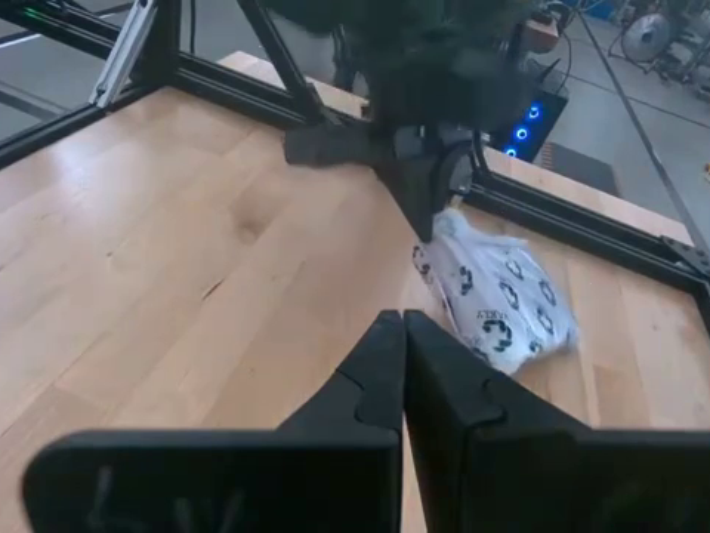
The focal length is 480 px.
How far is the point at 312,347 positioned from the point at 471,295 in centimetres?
13.7

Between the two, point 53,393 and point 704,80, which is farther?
point 704,80

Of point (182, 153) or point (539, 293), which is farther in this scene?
point (182, 153)

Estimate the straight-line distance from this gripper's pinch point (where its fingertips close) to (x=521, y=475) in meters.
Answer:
0.066

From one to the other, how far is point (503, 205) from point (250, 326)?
360 mm

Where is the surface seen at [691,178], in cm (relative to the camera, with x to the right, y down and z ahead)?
(242.9, -63.6, 346.2)

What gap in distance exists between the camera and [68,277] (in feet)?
1.166

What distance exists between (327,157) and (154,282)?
18.3cm

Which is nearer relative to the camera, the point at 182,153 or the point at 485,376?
the point at 485,376

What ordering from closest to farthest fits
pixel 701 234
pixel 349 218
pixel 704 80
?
pixel 349 218 < pixel 701 234 < pixel 704 80

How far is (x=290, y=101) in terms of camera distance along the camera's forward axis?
62.1 cm

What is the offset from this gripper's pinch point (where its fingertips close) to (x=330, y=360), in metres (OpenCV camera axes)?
(-0.028, 0.053, 0.256)

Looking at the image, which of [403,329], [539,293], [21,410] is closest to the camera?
[403,329]

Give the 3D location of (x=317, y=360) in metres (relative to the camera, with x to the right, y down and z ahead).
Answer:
(-0.029, 0.071, 0.362)

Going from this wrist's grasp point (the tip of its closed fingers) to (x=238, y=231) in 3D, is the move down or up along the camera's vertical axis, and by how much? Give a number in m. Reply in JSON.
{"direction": "up", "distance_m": 0.050}

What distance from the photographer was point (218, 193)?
1.572 ft

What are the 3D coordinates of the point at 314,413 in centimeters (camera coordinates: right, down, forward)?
(-0.5, 2.0, 6.4)

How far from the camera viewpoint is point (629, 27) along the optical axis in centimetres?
469.6

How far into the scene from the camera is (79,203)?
1.367ft

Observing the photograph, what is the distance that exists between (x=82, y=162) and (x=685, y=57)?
5.658 metres

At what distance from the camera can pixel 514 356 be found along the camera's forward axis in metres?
0.377

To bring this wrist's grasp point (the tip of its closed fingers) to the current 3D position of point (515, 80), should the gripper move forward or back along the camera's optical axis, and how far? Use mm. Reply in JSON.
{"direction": "forward", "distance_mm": 168}

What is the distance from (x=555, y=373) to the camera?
41.9 centimetres

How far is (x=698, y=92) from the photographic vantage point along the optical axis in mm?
4603

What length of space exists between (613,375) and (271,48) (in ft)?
1.610

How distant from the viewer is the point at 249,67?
69.7cm

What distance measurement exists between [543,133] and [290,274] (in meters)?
2.389
